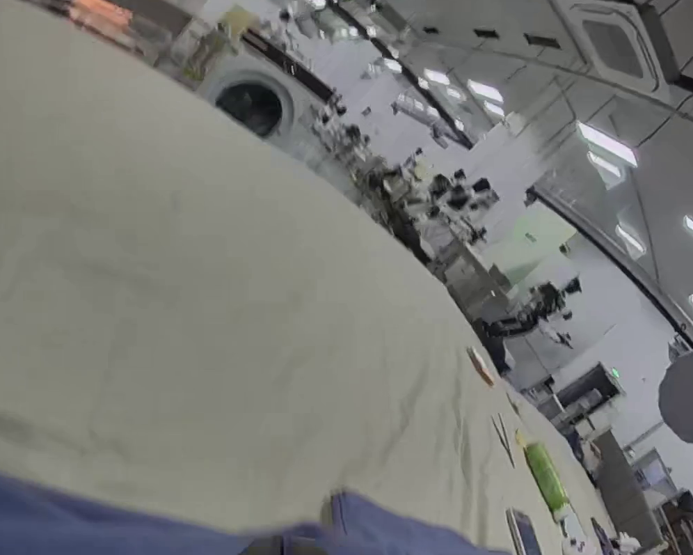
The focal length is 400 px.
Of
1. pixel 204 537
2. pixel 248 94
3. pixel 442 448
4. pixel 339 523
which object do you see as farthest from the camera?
pixel 248 94

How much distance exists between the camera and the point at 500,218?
25.473ft

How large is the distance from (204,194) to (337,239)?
0.33 meters

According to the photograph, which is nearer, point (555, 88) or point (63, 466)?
point (63, 466)

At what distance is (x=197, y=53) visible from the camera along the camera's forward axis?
560.0 cm

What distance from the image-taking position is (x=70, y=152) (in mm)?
300

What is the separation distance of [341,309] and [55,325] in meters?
0.36

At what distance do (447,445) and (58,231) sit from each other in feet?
1.50

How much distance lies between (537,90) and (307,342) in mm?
8683

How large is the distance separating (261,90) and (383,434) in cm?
199.4

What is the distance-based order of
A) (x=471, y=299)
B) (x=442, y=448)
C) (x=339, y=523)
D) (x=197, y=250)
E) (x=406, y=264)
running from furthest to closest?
(x=471, y=299)
(x=406, y=264)
(x=442, y=448)
(x=197, y=250)
(x=339, y=523)

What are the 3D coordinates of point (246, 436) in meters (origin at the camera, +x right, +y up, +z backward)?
(-0.060, -0.096, -0.220)

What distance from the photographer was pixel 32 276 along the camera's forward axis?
179mm

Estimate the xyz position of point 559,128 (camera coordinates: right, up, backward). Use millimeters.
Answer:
(4212, 3120, -6966)

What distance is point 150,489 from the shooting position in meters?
0.15

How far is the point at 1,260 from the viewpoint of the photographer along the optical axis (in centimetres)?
16.8

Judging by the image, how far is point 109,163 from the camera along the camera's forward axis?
33.7 centimetres

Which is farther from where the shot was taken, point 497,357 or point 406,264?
point 497,357

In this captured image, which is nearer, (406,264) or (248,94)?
(406,264)

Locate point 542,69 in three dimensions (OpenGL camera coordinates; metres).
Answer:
(4.131, 4.527, -7.160)

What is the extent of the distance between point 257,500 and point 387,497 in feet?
0.45

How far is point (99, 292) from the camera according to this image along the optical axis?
0.699 ft

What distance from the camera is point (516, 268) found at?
5469mm
